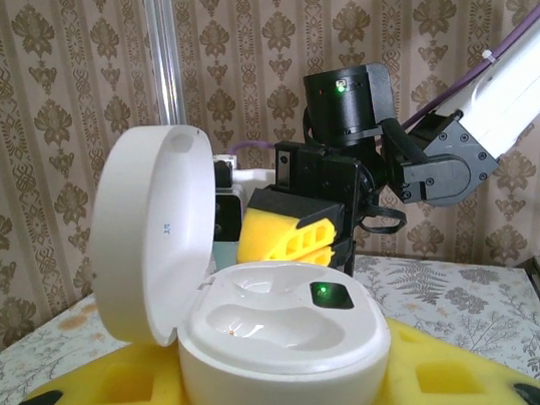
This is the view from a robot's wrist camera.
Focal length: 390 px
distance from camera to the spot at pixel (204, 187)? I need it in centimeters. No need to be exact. Looks like 10 centimeters.
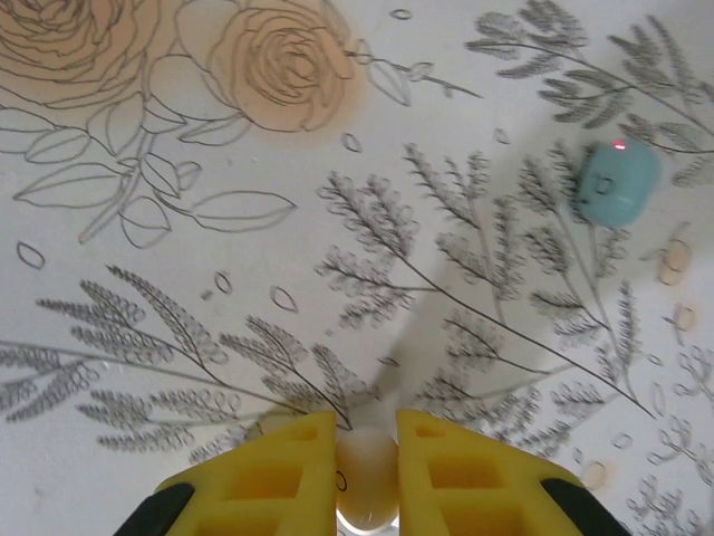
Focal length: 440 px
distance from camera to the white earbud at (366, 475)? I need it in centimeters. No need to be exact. Looks like 9 centimeters.
